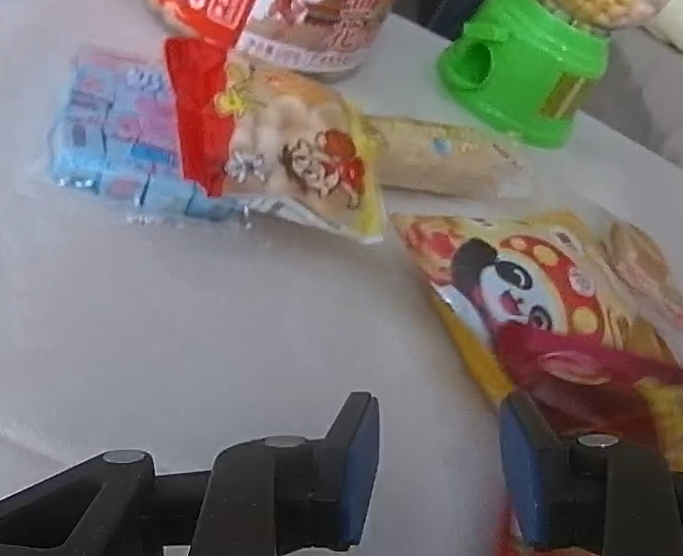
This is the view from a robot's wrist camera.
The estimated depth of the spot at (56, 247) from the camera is 20.2 centimeters.
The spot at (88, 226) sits 21.1 centimeters from the camera.
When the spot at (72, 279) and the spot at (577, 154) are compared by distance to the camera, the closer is the spot at (72, 279).
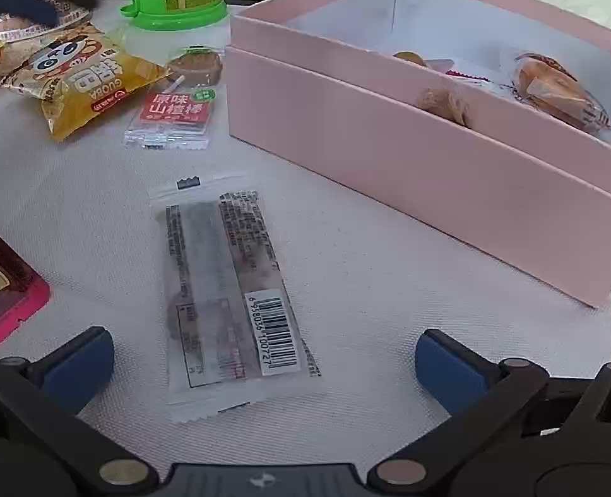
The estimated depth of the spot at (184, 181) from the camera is 21.2 centimeters.
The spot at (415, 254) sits 19.0 centimeters from the camera.
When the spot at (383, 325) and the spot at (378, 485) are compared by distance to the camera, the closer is the spot at (378, 485).
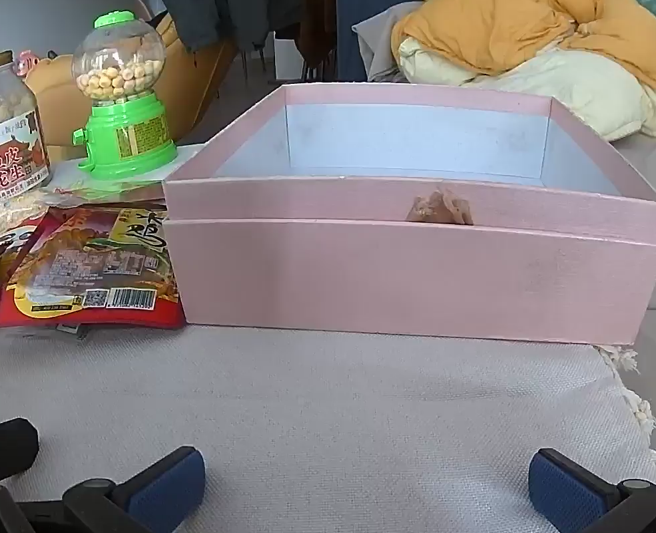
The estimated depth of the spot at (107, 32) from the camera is 37.4 centimeters.
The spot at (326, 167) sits 37.9 centimeters from the camera.
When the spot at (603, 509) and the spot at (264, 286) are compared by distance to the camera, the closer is the spot at (603, 509).
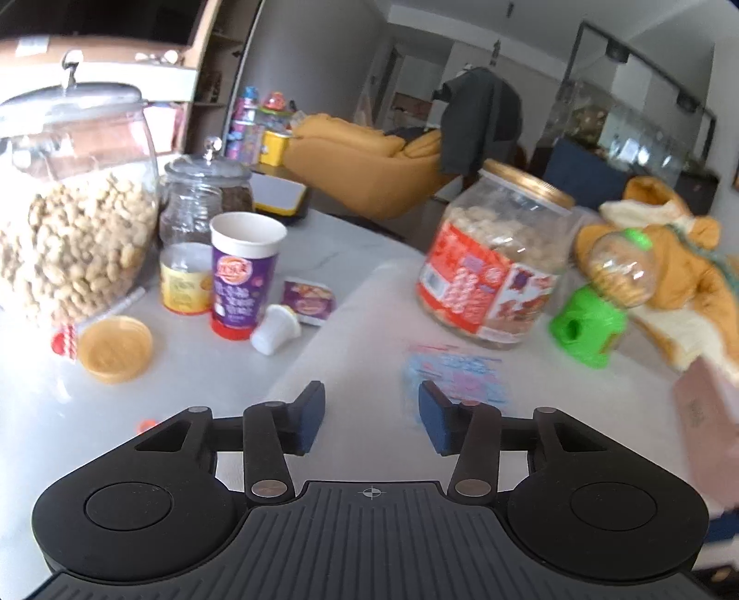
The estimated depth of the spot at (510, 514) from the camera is 5.2 centimeters.
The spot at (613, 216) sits 102.3 centimeters from the camera.
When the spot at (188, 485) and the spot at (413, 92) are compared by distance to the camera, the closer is the spot at (188, 485).
